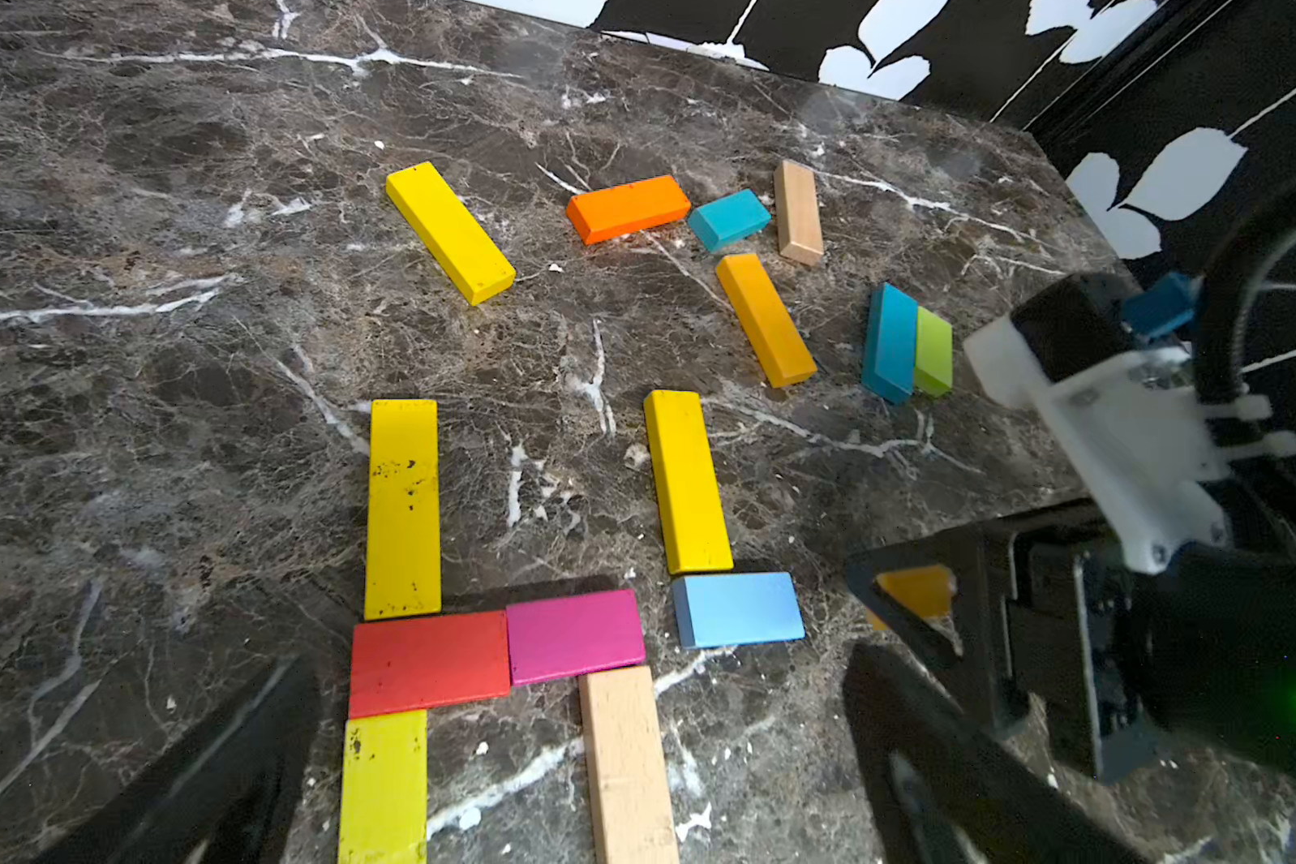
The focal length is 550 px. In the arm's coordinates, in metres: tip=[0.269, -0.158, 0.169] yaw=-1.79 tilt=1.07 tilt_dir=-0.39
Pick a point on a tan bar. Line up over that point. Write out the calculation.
Tan bar: at (627, 766)
Going straight down, the gripper lands at: (461, 708)
Error right in the image ≈ 0.067 m
Error up in the image ≈ -0.018 m
Image right, in the arm's axes = (cos(yaw), sin(yaw)) = (cos(-1.79), sin(-1.79)) = (-0.217, -0.976)
Image up, in the arm's axes = (-sin(yaw), cos(yaw)) = (0.976, -0.217)
Move = error right × image right + error up × image up = 0.067 × (-0.217, -0.976) + (-0.018) × (0.976, -0.217) = (-0.032, -0.061) m
New position = tip + move = (0.269, -0.158) + (-0.032, -0.061) = (0.237, -0.219) m
Length of the move = √((-0.032)² + (-0.061)²) = 0.069 m
Lined up before moving (within 0.02 m)? 0.069 ≥ 0.02, so no
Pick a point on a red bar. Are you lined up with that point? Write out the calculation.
Red bar: at (429, 662)
Going straight down, the gripper lands at: (461, 708)
Error right in the image ≈ -0.014 m
Error up in the image ≈ 0.014 m
Image right, in the arm's axes = (cos(yaw), sin(yaw)) = (cos(-1.79), sin(-1.79)) = (-0.217, -0.976)
Image up, in the arm's axes = (-sin(yaw), cos(yaw)) = (0.976, -0.217)
Move = error right × image right + error up × image up = -0.014 × (-0.217, -0.976) + 0.014 × (0.976, -0.217) = (0.017, 0.011) m
New position = tip + move = (0.269, -0.158) + (0.017, 0.011) = (0.286, -0.147) m
Length of the move = √(0.017² + 0.011²) = 0.02025 m
Lined up (within 0.02 m)? 0.02025 ≥ 0.02, so no
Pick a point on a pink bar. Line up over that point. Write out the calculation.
Pink bar: at (574, 638)
Going straight down, the gripper lands at: (461, 708)
Error right in the image ≈ 0.045 m
Error up in the image ≈ 0.024 m
Image right, in the arm's axes = (cos(yaw), sin(yaw)) = (cos(-1.79), sin(-1.79)) = (-0.217, -0.976)
Image up, in the arm's axes = (-sin(yaw), cos(yaw)) = (0.976, -0.217)
Move = error right × image right + error up × image up = 0.045 × (-0.217, -0.976) + 0.024 × (0.976, -0.217) = (0.014, -0.049) m
New position = tip + move = (0.269, -0.158) + (0.014, -0.049) = (0.283, -0.207) m
Length of the move = √(0.014² + (-0.049)²) = 0.051 m
Lined up before moving (within 0.02 m)? 0.051 ≥ 0.02, so no
